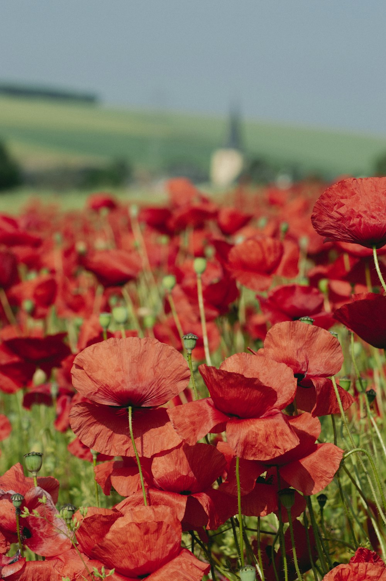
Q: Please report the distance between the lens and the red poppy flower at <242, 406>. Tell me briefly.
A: 64.1 cm or so.
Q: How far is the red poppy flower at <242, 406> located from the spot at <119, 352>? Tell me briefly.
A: Looks like 8.8 cm.
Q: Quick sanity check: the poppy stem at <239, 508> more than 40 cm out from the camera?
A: yes
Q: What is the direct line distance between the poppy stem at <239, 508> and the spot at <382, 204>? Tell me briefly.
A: ~23.1 cm
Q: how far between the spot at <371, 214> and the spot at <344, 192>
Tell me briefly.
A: Estimated: 2.4 cm.
